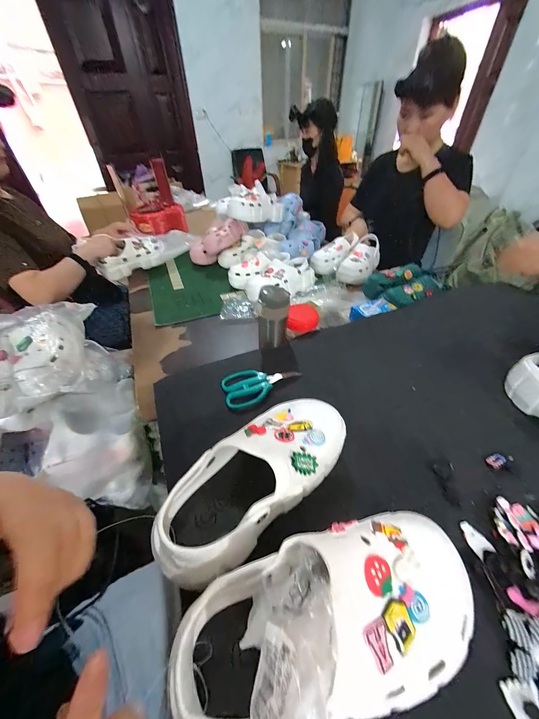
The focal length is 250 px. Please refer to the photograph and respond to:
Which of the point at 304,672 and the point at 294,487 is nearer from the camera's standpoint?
the point at 304,672

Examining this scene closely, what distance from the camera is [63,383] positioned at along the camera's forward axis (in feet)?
1.72

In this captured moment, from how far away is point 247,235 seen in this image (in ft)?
3.63

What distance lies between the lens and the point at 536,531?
292 millimetres

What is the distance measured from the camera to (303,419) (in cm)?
32.8

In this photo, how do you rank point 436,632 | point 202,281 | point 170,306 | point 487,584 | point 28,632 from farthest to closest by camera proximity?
point 202,281, point 170,306, point 487,584, point 436,632, point 28,632

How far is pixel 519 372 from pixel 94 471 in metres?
0.90

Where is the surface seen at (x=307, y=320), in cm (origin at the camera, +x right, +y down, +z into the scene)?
(8.7, -9.0, 59.0)

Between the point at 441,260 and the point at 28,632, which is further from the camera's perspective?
the point at 441,260

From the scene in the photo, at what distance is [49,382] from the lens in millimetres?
513

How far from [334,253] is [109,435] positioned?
989 millimetres

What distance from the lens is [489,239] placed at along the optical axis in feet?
5.41

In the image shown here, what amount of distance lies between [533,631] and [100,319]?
129.5cm

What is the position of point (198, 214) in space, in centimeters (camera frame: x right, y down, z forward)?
(-51.9, -106.5, 186.1)

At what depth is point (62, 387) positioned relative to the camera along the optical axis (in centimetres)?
52.2

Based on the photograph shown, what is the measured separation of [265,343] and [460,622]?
0.48 m

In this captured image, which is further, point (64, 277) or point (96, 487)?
point (64, 277)

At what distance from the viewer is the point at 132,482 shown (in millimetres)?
649

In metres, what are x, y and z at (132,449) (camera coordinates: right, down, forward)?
(-0.360, 0.239, 0.669)

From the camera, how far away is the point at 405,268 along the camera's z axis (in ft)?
2.74

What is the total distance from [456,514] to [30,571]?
404mm

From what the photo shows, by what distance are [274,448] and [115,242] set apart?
104.5 centimetres

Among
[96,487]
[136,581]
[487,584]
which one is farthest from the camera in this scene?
[96,487]
